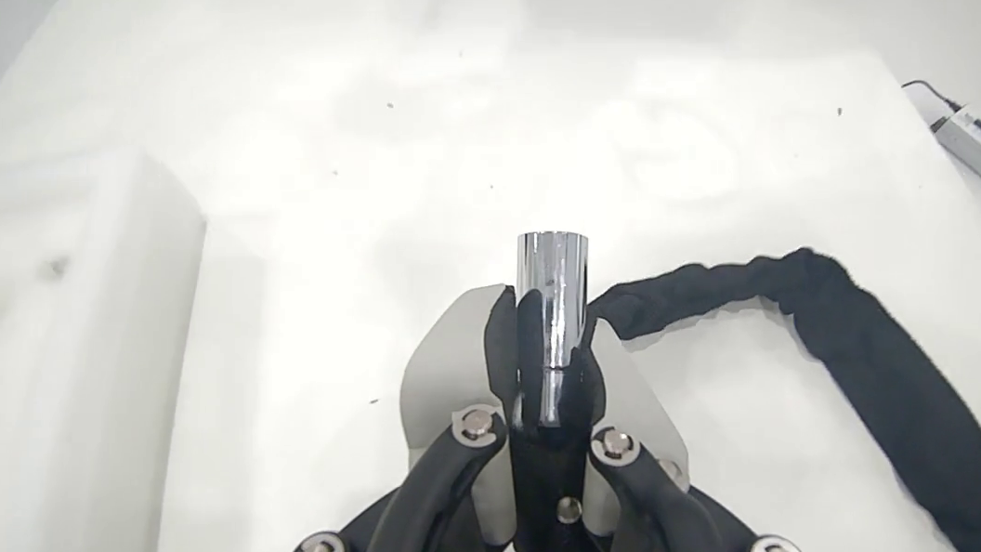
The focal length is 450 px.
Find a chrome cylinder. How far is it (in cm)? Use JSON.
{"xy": [550, 277], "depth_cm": 12.2}
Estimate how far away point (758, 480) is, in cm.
17.1
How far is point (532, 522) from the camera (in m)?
0.110
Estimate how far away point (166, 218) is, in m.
0.179
